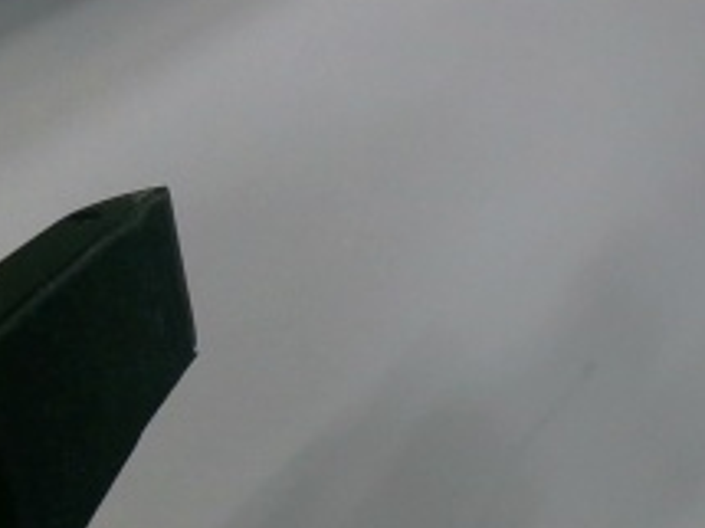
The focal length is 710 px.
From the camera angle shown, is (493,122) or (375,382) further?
(493,122)

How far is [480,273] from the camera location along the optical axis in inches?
6.16

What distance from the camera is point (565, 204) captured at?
16.5 centimetres

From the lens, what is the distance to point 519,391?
142 millimetres

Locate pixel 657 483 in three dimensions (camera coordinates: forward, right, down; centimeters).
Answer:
(13.1, 5.8, 4.2)

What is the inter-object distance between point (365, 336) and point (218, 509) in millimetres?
43

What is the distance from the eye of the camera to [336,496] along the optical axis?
0.442 feet

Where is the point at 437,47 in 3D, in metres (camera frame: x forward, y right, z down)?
(0.194, 0.024, -0.060)

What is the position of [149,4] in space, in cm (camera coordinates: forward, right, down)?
(20.7, -5.6, -7.3)

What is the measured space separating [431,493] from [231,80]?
0.117 meters

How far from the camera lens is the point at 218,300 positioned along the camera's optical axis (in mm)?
158

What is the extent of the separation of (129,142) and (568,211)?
0.108 metres

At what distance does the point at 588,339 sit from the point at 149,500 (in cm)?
9.1

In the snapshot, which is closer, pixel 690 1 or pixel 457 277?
pixel 457 277

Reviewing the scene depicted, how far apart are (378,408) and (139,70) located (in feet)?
0.368

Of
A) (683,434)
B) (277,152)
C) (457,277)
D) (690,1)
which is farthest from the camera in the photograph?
(690,1)

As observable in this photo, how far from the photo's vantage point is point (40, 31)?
20.4cm

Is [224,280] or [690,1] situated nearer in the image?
[224,280]

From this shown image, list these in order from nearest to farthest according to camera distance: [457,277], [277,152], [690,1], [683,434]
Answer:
[683,434] → [457,277] → [277,152] → [690,1]

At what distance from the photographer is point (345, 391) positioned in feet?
0.477

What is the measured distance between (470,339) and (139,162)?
90 mm

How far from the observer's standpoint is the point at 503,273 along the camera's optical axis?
0.156 meters

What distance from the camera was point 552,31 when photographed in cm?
19.4
